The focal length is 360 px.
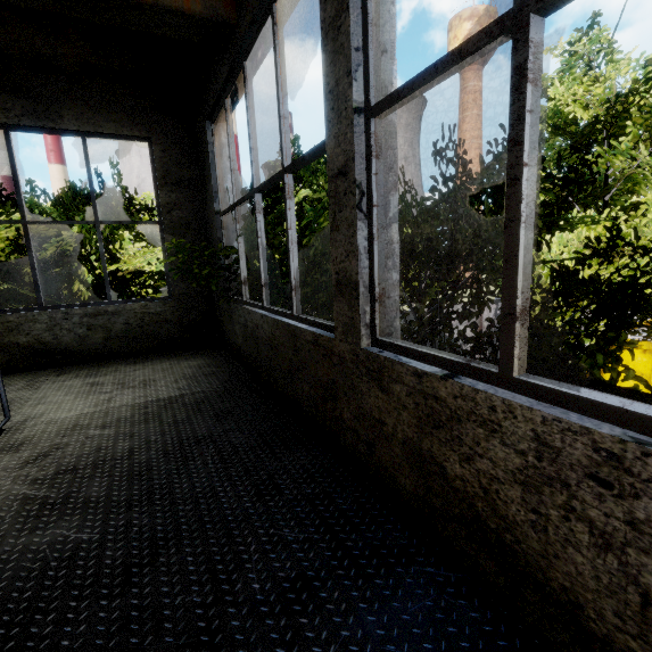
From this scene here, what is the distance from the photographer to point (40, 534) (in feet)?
6.84

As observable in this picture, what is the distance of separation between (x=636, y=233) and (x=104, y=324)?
813 cm

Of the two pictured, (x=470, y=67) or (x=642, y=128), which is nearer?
(x=642, y=128)

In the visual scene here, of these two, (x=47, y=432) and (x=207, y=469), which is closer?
(x=207, y=469)

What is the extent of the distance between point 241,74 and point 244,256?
2037mm

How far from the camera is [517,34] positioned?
1229 millimetres

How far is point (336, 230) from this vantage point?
2346 millimetres

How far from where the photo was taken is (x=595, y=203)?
860 centimetres

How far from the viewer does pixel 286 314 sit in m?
3.58

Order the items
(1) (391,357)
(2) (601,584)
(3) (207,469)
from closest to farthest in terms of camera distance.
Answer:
1. (2) (601,584)
2. (1) (391,357)
3. (3) (207,469)

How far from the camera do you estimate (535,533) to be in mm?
1313

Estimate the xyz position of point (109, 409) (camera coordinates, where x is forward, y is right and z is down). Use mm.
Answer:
(3940, -2330, 898)

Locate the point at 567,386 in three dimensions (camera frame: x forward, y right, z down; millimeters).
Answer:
(1269, 848, 212)

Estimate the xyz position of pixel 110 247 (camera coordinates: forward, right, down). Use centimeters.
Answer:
(1031, -603, -220)

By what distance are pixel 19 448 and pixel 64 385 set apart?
196cm

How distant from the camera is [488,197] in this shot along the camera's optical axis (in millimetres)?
5313

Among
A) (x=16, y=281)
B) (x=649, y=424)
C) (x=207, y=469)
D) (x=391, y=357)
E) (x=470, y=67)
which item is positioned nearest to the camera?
(x=649, y=424)

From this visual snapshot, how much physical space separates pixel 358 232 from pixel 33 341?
232 inches

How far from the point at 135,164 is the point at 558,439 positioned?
79.3 meters

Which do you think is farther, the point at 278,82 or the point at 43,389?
the point at 43,389

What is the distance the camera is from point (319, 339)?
2789mm

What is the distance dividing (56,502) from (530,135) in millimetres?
3248

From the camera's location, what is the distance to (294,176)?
16072 millimetres
